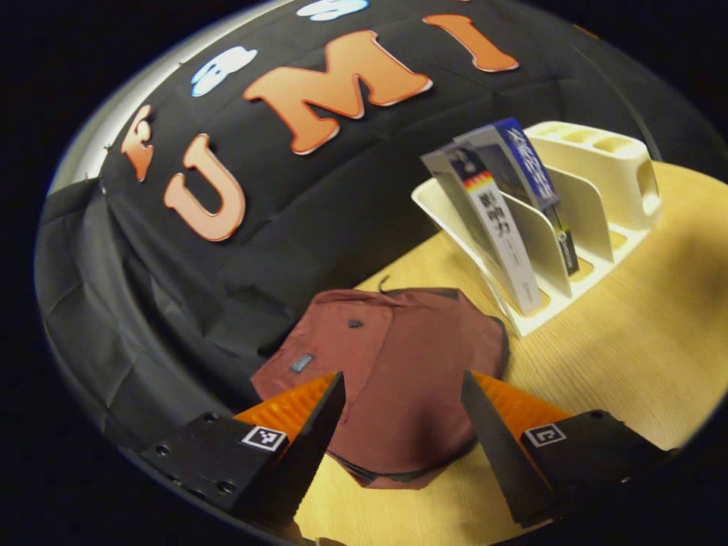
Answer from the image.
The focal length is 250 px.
Q: i need the depth for the schoolbag near <396, 364>
A: about 30.1 cm
Q: depth check: pixel <234, 124> vs pixel <532, 217>, which is farther
A: pixel <234, 124>
Q: does pixel <542, 240> sit closer to the lens than pixel <283, 371> does
A: yes
Q: Is pixel <455, 432> farther from the camera than pixel <360, 180>, or is it the other way around?
A: pixel <360, 180>
